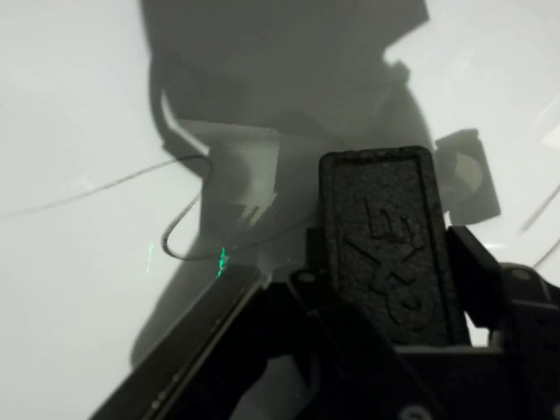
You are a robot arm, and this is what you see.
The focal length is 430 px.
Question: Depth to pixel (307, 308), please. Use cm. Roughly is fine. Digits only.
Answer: 11

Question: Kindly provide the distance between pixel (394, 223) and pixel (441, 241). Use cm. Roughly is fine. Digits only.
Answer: 2

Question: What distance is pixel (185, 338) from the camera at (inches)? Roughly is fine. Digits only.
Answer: 4

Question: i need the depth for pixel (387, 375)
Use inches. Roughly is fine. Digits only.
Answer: 3

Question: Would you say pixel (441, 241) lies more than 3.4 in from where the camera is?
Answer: yes

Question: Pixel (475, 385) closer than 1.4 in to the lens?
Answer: no

